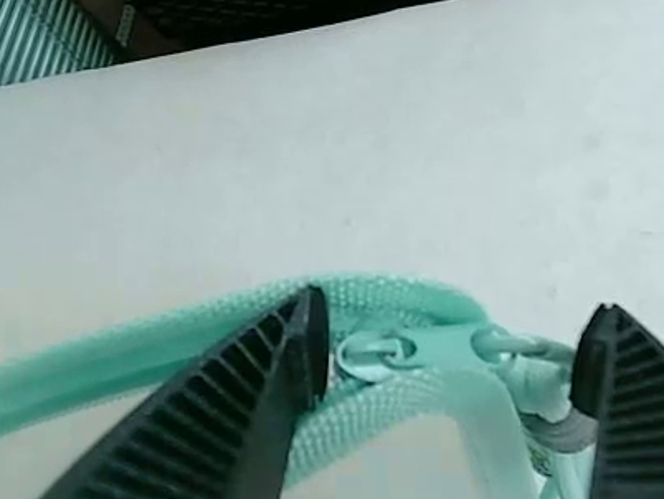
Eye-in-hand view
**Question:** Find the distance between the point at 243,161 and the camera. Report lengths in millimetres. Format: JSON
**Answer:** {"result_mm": 360}

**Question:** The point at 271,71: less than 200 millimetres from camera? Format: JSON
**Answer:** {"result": false}

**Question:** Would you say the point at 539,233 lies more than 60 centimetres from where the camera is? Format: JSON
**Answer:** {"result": false}

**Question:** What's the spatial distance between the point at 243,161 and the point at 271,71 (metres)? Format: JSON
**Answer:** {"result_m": 0.051}

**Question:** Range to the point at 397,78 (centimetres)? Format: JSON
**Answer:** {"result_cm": 35.6}

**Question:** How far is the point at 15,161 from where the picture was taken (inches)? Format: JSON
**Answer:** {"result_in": 15.5}

